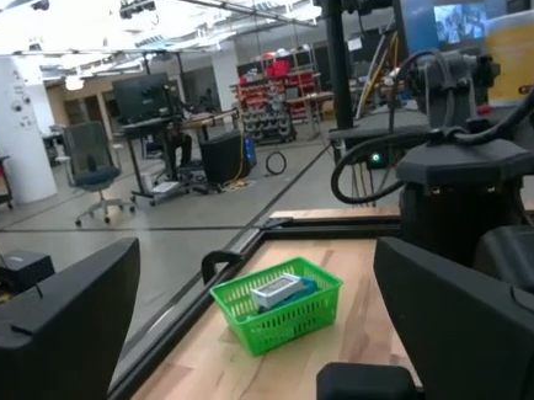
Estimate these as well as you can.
the green basket real width = 6.2 inches
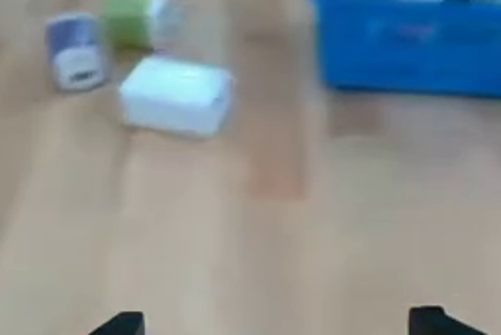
the white charger seen at (175, 93) real width = 1.5 inches
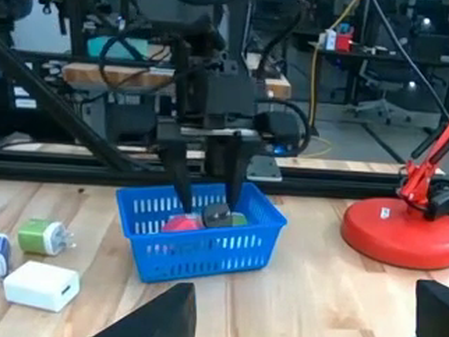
the white block seen at (41, 286) real width = 1.4 inches
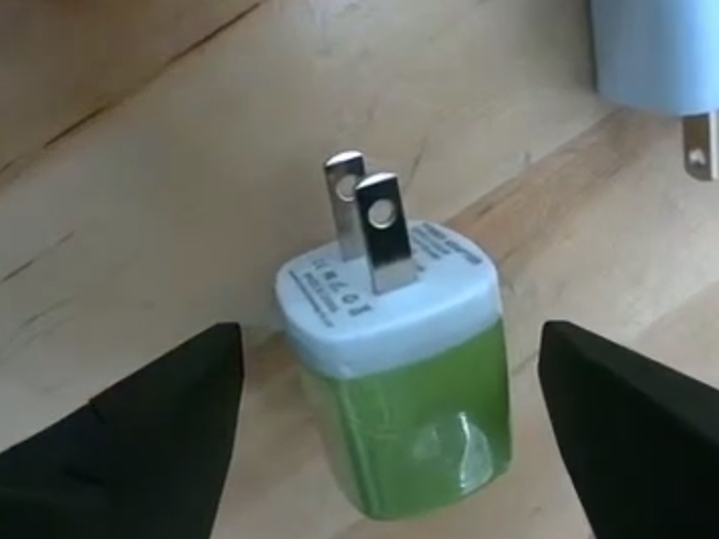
the green charger real width = 1.1 inches
